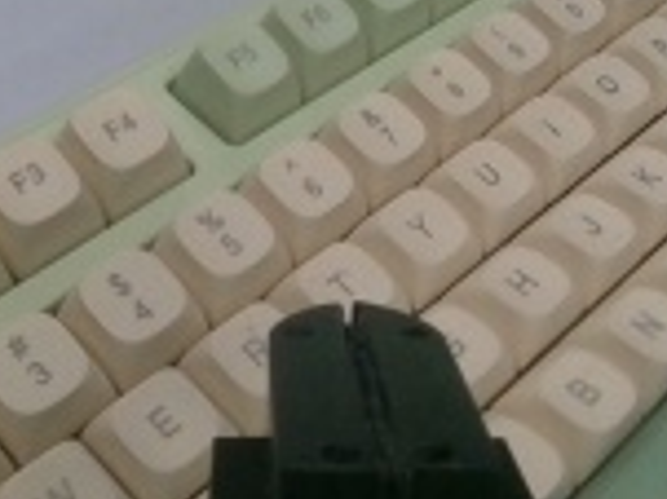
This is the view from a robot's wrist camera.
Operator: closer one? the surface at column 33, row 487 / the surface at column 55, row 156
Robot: the surface at column 33, row 487
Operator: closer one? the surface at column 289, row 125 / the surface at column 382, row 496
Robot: the surface at column 382, row 496
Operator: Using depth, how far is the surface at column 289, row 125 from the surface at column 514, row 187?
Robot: 4.3 centimeters
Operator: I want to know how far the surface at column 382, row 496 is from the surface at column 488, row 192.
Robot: 10.9 centimeters
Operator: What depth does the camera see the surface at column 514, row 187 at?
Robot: 17.8 centimeters
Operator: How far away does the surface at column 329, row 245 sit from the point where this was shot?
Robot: 16.8 centimeters
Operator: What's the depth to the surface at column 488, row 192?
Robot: 17.6 centimeters
